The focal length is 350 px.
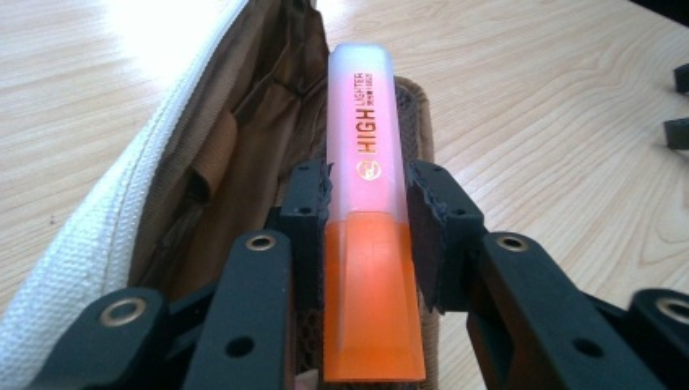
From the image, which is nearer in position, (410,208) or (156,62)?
(410,208)

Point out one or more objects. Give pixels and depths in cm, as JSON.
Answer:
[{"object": "orange highlighter", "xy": [371, 203], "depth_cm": 9.3}]

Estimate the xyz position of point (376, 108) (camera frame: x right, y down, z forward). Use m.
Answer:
(0.010, -0.026, 0.107)

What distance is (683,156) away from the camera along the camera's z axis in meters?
0.27

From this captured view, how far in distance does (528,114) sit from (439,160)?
101 mm

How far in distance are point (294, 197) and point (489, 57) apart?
0.31 meters

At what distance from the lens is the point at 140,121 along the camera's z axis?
0.770ft

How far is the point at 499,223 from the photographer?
0.21 metres

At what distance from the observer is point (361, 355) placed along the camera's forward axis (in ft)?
0.25

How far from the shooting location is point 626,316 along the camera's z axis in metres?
0.06

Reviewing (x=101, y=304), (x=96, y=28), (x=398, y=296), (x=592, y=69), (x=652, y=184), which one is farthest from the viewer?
(x=592, y=69)

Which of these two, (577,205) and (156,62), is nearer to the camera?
(577,205)

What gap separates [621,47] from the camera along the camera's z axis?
0.36 meters

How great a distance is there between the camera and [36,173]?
203mm

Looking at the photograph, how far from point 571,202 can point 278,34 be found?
0.21 meters

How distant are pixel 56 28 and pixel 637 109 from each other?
49.4 cm

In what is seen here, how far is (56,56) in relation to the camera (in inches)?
10.48

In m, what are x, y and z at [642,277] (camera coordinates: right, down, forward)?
(0.173, 0.047, 0.202)
